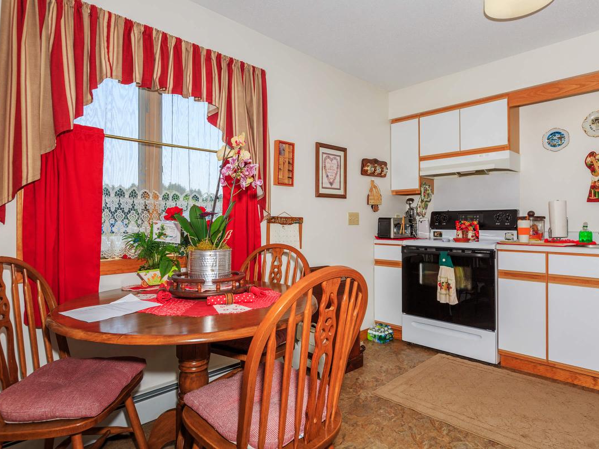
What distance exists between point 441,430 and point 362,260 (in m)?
1.81

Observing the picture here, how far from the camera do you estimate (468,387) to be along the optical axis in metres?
2.57

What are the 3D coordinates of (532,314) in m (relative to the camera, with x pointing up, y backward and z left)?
(-0.66, -2.82, -1.71)

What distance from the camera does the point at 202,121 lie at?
256cm

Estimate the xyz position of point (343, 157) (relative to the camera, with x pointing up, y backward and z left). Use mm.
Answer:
(602, -3498, -397)

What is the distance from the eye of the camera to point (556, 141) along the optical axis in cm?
321

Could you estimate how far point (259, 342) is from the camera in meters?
0.98

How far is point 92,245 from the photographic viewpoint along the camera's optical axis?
2.00 metres

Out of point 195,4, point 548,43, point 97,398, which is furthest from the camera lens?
point 548,43

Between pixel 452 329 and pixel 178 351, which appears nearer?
pixel 178 351

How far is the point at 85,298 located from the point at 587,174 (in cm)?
358

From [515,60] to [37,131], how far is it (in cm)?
341

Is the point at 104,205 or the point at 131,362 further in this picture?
the point at 104,205

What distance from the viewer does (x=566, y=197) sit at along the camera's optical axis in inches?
124

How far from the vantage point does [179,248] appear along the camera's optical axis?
7.50 ft

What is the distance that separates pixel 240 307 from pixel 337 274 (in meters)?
0.56

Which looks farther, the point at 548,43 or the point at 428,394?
the point at 548,43

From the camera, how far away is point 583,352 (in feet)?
8.49

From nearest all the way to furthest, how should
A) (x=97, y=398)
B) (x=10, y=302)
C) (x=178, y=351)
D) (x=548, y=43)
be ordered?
(x=97, y=398)
(x=178, y=351)
(x=10, y=302)
(x=548, y=43)

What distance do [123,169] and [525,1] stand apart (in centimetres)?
236

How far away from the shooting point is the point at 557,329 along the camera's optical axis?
270 centimetres

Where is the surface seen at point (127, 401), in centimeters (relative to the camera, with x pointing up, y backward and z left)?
(-72, -157, 70)

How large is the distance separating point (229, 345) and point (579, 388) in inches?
93.3
